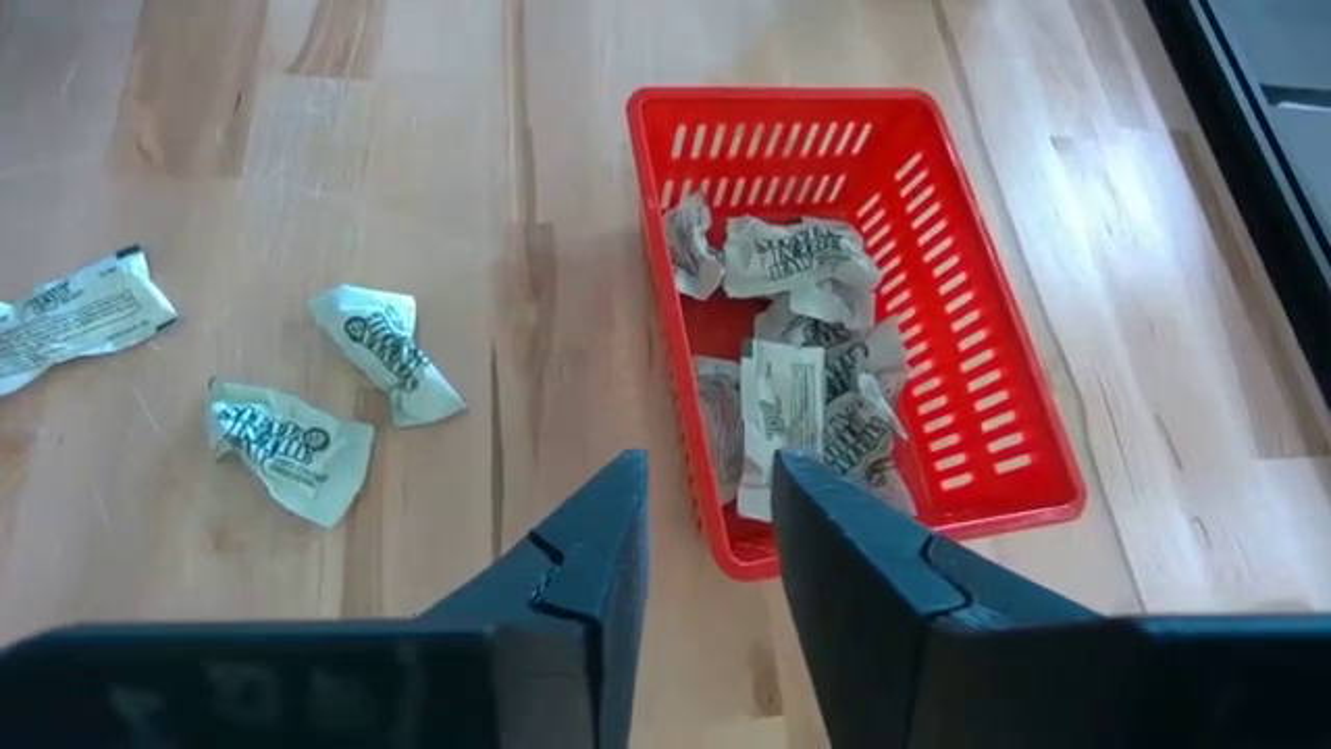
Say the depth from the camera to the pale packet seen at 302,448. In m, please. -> 0.202 m
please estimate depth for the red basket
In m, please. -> 0.247 m
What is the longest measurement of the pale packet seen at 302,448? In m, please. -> 0.047 m
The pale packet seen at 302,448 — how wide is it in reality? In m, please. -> 0.029 m
